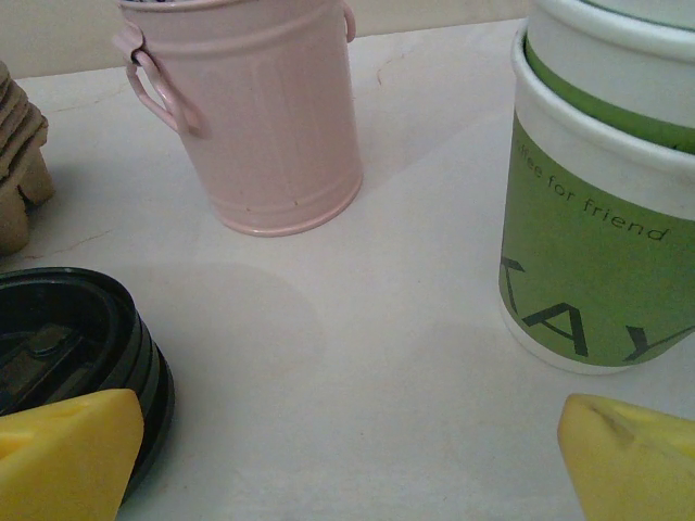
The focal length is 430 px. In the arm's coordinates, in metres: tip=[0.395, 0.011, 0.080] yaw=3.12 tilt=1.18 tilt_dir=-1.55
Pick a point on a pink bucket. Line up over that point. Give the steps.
Pink bucket: pixel (261, 119)
Where the gripper would land: (371, 486)
Gap right in the image: about -0.037 m
Gap up in the image: about 0.121 m
Image right, in the arm's axes = (cos(yaw), sin(yaw)) = (cos(3.12), sin(3.12)) = (-1.000, 0.022)
Image up, in the arm's axes = (-sin(yaw), cos(yaw)) = (-0.022, -1.000)
Move = gap right * image right + gap up * image up = -0.037 * (-1.000, 0.022) + 0.121 * (-0.022, -1.000) = (0.034, -0.122) m
New position = tip + move = (0.395, 0.011) + (0.034, -0.122) = (0.429, -0.111) m
Distance to move = sqrt(0.034^2 + (-0.122)^2) = 0.127 m
Lined up already (within 0.02 m)? 0.127 >= 0.02, so no
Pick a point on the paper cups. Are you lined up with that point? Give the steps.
Paper cups: pixel (596, 217)
Where the gripper would land: (371, 486)
Gap right in the image: about 0.060 m
Gap up in the image: about 0.039 m
Image right, in the arm's axes = (cos(yaw), sin(yaw)) = (cos(3.12), sin(3.12)) = (-1.000, 0.022)
Image up, in the arm's axes = (-sin(yaw), cos(yaw)) = (-0.022, -1.000)
Move = gap right * image right + gap up * image up = 0.060 * (-1.000, 0.022) + 0.039 * (-0.022, -1.000) = (-0.061, -0.038) m
New position = tip + move = (0.395, 0.011) + (-0.061, -0.038) = (0.334, -0.027) m
Distance to move = sqrt((-0.061)^2 + (-0.038)^2) = 0.072 m
Lined up (within 0.02 m)? 0.072 >= 0.02, so no
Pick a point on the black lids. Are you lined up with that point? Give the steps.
Black lids: pixel (65, 347)
Where the gripper would land: (371, 486)
Gap right in the image: about -0.106 m
Gap up in the image: about 0.038 m
Image right, in the arm's axes = (cos(yaw), sin(yaw)) = (cos(3.12), sin(3.12)) = (-1.000, 0.022)
Image up, in the arm's axes = (-sin(yaw), cos(yaw)) = (-0.022, -1.000)
Move = gap right * image right + gap up * image up = -0.106 * (-1.000, 0.022) + 0.038 * (-0.022, -1.000) = (0.105, -0.040) m
New position = tip + move = (0.395, 0.011) + (0.105, -0.040) = (0.500, -0.029) m
Distance to move = sqrt(0.105^2 + (-0.040)^2) = 0.112 m
Lined up (within 0.02 m)? 0.112 >= 0.02, so no
